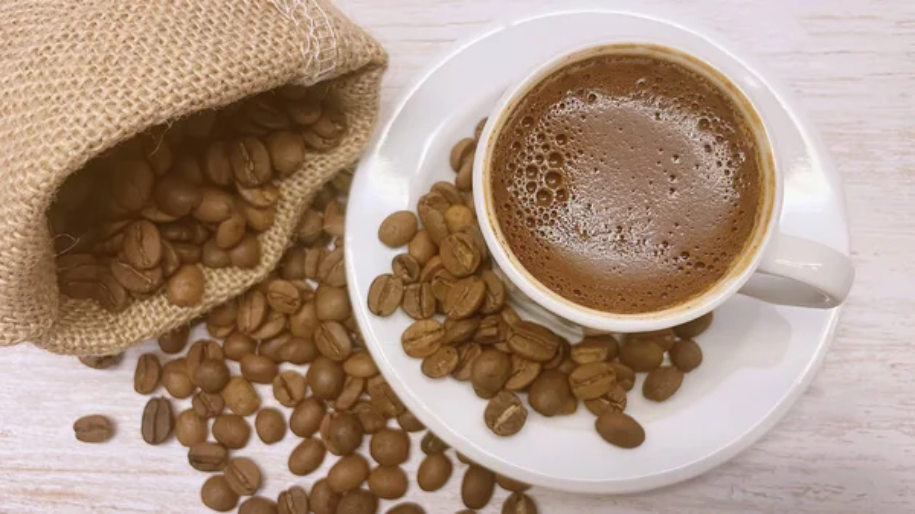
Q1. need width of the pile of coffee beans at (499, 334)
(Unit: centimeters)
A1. 8.4 cm.

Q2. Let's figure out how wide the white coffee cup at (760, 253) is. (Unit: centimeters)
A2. 6.6 cm.

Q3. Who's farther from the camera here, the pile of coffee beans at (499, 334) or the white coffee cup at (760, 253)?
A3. The pile of coffee beans.

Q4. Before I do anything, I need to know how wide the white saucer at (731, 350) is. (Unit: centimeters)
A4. 12.3 cm.

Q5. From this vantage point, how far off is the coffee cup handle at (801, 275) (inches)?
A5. 10.2 in.

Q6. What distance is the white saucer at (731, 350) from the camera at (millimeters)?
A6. 296 mm.

